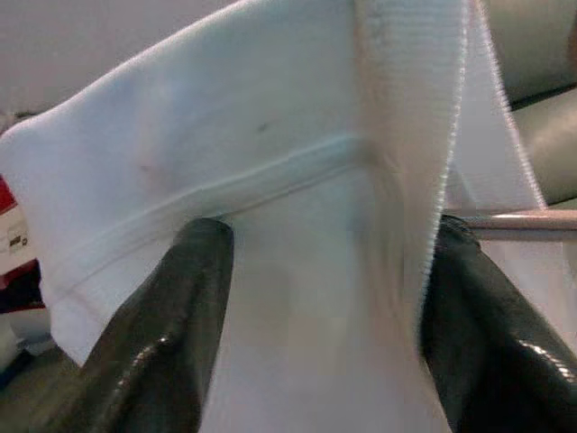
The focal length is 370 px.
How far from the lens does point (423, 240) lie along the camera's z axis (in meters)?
0.076

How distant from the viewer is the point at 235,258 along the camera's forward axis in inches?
4.27

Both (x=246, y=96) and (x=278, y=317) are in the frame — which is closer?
(x=246, y=96)

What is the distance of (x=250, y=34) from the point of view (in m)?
0.085

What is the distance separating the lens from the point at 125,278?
0.114m

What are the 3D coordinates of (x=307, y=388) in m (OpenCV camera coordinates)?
(0.005, 0.055, 0.116)

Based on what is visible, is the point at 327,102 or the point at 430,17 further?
the point at 327,102

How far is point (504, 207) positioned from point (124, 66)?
10.6 centimetres

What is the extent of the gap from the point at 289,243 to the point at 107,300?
63 mm

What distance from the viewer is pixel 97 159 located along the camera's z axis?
0.104 metres

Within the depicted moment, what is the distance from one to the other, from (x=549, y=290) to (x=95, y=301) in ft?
0.456

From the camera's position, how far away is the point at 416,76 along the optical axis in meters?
0.067

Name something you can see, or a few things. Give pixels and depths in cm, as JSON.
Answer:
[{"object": "white cloth", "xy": [297, 180], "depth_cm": 9.7}]

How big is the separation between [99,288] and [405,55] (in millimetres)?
110

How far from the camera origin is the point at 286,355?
0.116 metres

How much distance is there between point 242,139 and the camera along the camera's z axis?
3.79 inches

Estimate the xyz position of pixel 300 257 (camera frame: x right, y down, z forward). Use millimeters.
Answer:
(3, 12, 107)
